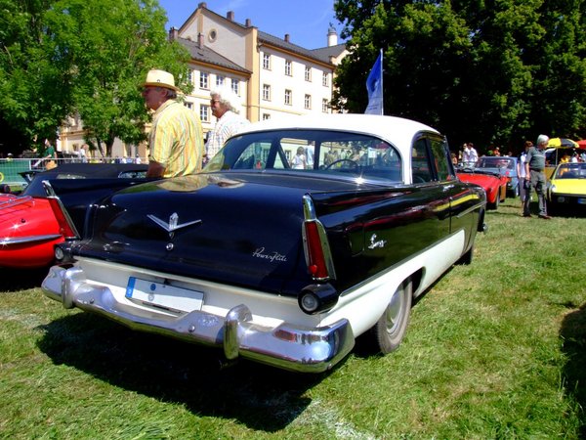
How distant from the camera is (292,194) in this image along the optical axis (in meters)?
2.67

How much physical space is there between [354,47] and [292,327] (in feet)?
83.3

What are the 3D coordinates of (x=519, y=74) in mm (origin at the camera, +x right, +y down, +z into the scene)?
(10746, -6893, 22219)

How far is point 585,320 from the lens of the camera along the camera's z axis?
3.87m

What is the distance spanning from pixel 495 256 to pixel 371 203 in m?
4.32

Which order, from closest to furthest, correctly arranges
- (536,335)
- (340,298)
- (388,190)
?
(340,298) < (388,190) < (536,335)

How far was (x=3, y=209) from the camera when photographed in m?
4.57

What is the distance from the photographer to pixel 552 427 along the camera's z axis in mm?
2404

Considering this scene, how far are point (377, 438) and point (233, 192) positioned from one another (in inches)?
59.7

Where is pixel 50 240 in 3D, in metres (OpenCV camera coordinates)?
(-2.34, 0.19, 4.50)

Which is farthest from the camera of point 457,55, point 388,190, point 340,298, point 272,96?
point 272,96

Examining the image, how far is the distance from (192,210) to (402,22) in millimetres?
21927

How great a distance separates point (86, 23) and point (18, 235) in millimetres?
20620

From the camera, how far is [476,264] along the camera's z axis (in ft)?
19.0

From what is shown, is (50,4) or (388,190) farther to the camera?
(50,4)

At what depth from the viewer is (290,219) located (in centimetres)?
238

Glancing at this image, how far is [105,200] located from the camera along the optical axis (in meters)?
2.99

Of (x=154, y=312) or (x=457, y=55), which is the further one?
(x=457, y=55)

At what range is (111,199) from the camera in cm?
297

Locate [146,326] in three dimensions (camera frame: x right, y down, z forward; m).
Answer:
(-0.77, 0.56, 2.48)

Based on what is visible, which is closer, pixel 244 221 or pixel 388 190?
pixel 244 221

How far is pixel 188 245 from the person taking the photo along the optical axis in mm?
2512

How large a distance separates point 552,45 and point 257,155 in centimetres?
2497
